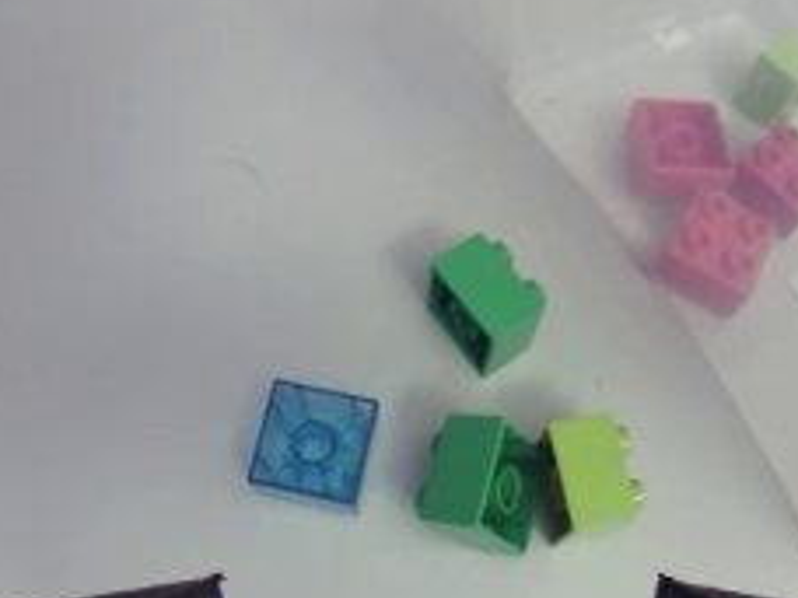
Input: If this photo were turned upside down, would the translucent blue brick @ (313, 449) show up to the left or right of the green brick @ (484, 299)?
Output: right
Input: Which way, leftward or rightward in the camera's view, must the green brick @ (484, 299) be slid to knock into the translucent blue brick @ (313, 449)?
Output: leftward
